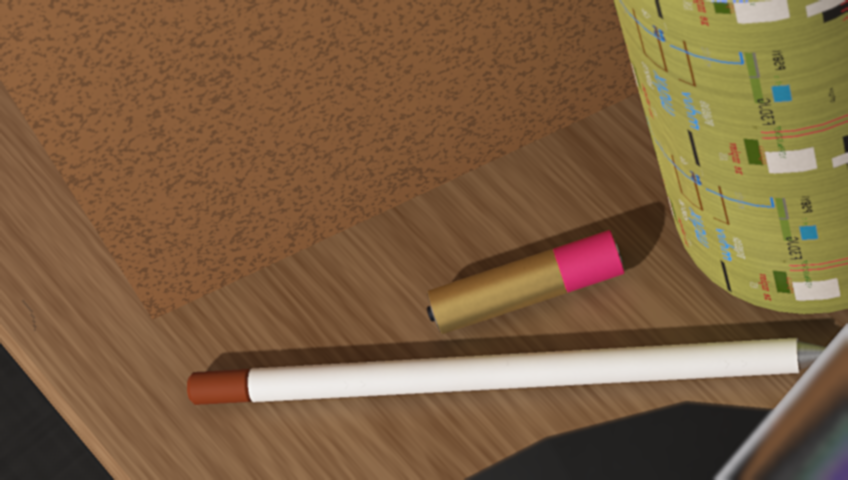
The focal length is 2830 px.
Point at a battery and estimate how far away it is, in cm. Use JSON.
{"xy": [525, 282], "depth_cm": 63.5}
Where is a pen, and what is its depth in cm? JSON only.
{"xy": [503, 371], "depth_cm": 62.9}
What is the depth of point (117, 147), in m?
0.61
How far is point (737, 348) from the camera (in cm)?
61.9
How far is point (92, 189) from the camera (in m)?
0.61
